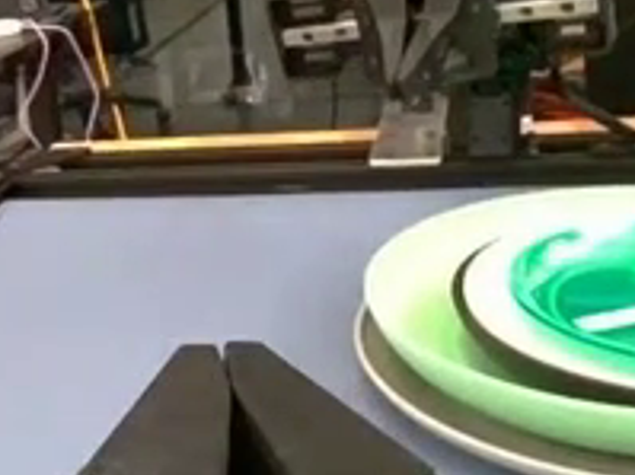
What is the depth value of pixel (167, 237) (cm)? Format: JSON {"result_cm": 69.7}
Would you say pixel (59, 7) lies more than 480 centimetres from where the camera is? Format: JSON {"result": false}
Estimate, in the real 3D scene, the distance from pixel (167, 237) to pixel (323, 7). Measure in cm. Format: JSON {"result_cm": 19.2}
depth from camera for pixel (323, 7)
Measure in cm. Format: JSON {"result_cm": 60.5}
